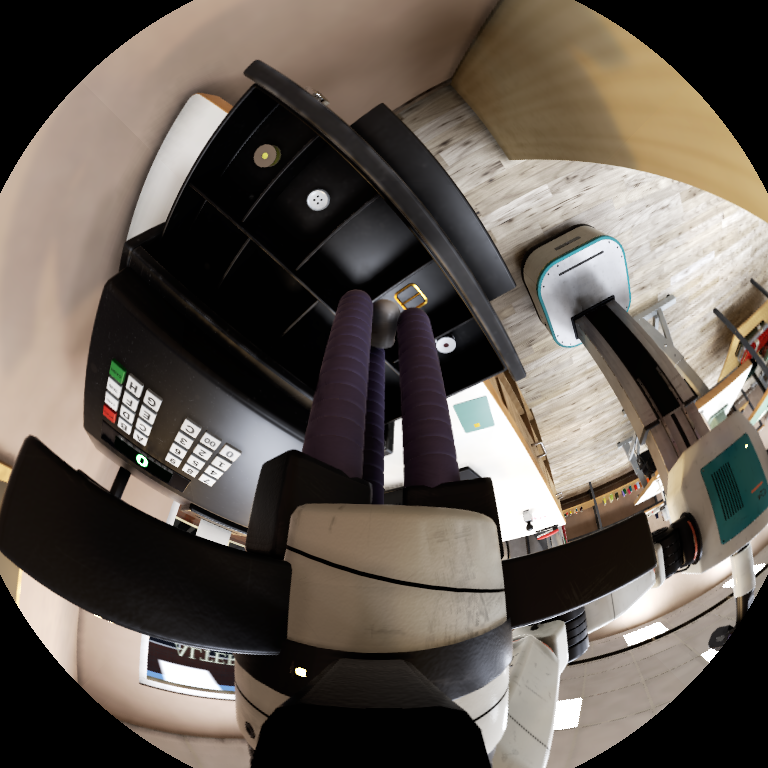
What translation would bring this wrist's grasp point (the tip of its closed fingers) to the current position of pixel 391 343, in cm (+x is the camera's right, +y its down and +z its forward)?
(0.6, 1.4, -0.4)

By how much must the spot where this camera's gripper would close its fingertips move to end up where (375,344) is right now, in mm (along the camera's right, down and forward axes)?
(-2, 15, -8)

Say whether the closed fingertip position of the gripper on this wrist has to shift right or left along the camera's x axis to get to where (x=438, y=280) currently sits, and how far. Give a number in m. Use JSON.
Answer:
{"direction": "right", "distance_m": 0.052}

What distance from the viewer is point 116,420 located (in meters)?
0.176

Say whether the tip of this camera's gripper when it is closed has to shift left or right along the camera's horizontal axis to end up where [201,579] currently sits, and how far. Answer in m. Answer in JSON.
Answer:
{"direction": "left", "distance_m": 0.023}

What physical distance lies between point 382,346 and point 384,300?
0.023 m

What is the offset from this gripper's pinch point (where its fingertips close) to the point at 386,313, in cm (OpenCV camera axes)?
(0.3, 0.1, -1.7)

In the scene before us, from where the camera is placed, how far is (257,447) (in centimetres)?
22.8

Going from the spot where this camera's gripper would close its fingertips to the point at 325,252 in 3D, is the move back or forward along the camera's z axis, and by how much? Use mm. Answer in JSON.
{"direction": "forward", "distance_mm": 71}

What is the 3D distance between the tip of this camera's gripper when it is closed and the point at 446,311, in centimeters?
12.4

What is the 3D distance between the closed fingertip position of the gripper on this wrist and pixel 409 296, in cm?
11.4

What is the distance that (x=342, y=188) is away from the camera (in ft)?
0.542

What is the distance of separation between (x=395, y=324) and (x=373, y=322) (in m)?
0.011

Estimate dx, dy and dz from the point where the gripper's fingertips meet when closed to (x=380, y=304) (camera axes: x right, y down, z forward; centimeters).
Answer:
(0.0, -0.4, -1.6)

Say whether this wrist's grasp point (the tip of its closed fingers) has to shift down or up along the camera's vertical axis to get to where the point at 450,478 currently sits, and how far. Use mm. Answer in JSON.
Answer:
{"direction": "down", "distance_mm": 61}

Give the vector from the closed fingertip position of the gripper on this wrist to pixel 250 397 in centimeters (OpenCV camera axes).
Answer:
(-11.2, 4.6, 6.4)

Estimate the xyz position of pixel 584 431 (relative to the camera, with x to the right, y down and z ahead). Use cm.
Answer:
(197.8, 46.9, 198.4)

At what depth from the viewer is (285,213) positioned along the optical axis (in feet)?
0.589

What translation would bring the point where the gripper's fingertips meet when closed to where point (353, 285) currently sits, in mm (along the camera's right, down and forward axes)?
(-27, -58, 95)

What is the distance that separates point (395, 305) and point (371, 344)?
0.023 meters
